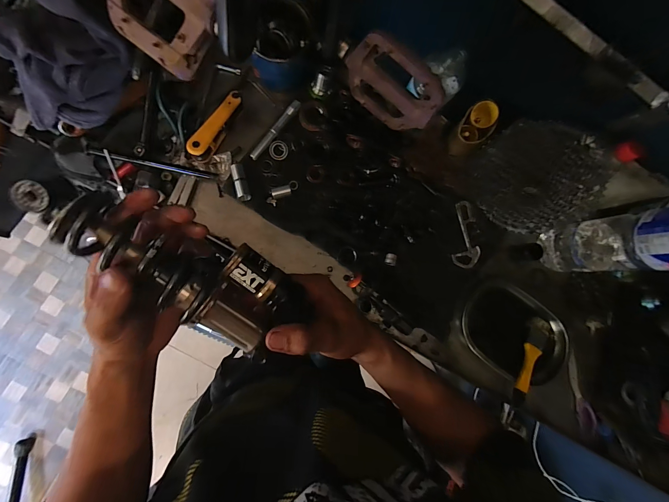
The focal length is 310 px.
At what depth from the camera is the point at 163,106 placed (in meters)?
0.48

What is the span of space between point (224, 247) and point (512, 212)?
1.659 ft

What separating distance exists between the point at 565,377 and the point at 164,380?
50.90 inches

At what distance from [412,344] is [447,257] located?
0.562 ft

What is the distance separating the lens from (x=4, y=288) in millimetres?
1191

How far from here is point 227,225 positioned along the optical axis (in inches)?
20.75

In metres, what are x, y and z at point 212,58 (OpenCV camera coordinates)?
(-0.214, -0.336, 0.541)

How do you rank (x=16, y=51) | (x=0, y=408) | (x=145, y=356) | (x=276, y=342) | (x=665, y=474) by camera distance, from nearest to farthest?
1. (x=276, y=342)
2. (x=145, y=356)
3. (x=16, y=51)
4. (x=665, y=474)
5. (x=0, y=408)

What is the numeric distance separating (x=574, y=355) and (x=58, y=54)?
960 millimetres

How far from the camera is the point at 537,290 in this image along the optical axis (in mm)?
626

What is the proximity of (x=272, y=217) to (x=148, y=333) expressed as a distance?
294 millimetres

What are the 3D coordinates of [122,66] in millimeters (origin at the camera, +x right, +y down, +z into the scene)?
(-294, -255, 429)

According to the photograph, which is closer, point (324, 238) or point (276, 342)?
point (276, 342)

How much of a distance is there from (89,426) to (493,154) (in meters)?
0.64

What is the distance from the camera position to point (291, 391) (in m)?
0.37

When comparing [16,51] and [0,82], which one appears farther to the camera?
[0,82]

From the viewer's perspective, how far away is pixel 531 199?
0.52m

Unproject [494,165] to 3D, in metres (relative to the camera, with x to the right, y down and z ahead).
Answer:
(0.276, -0.148, 0.536)

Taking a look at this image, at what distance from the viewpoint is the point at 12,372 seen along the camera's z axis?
117.1cm

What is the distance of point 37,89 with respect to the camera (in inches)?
16.39

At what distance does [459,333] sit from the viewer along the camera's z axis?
0.56m

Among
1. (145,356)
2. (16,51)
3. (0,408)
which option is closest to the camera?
(145,356)
